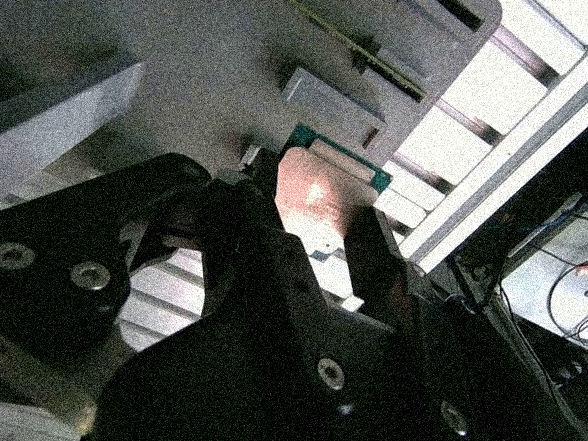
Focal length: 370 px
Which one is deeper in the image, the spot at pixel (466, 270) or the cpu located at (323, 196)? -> the spot at pixel (466, 270)
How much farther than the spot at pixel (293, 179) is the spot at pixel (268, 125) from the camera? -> 0.063m
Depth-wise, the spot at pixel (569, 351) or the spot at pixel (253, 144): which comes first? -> the spot at pixel (253, 144)
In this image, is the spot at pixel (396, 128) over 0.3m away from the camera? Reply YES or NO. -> NO
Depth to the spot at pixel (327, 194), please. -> 0.146m
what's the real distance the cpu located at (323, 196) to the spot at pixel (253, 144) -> 0.073m
